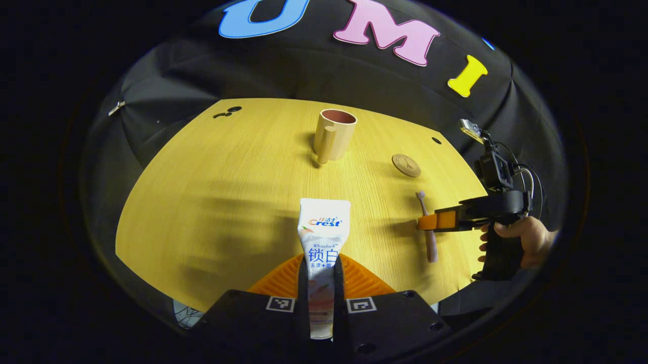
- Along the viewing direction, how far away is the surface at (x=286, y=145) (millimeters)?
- about 353mm
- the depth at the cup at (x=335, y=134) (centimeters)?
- about 26.1cm
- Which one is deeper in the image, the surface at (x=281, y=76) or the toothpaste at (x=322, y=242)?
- the surface at (x=281, y=76)
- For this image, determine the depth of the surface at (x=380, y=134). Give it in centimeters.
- about 47.8cm
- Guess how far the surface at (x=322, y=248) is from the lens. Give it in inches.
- about 4.8in
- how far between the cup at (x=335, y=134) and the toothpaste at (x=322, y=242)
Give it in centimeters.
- about 20.6cm
